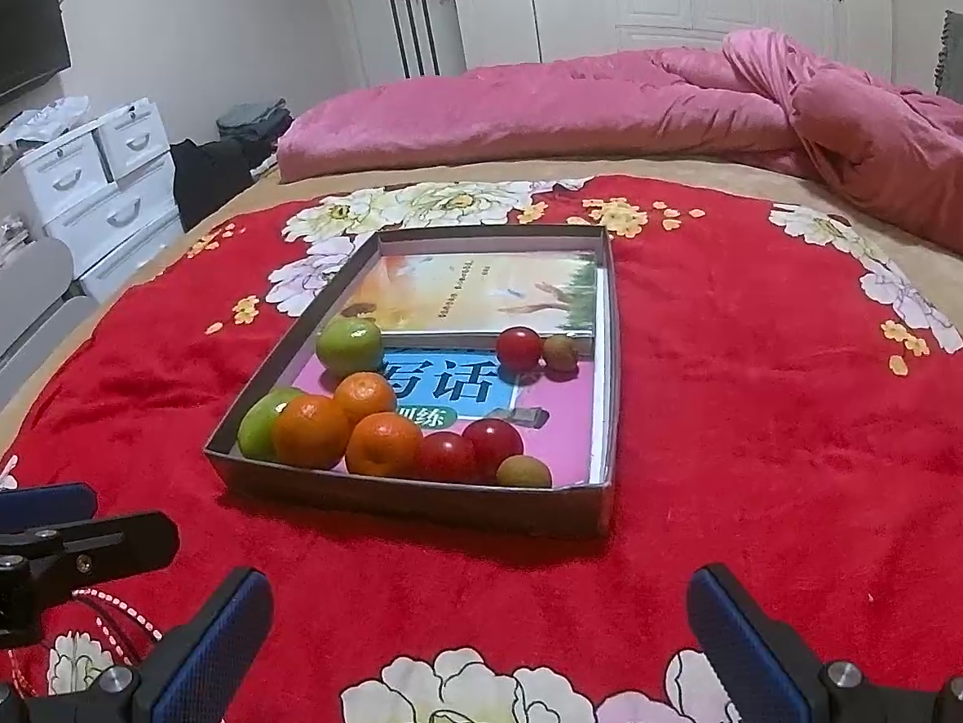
**Question:** I need the width of the red fruit at pixel [445, 459]. [mm] Roughly is fine.
**Answer:** 28 millimetres.

**Question:** Which lies at the greater depth: the green apple at pixel [254, 430] or the pink duvet at pixel [798, 99]?
**Answer:** The pink duvet.

**Question:** Depth to the red fruit at pixel [445, 459], please. [mm] Roughly is fine.
**Answer:** 232 millimetres.

**Question:** Q: distance between the red fruit at pixel [445, 459] and the green apple at pixel [254, 430]? [mm] Roughly is fine.
**Answer:** 117 millimetres.

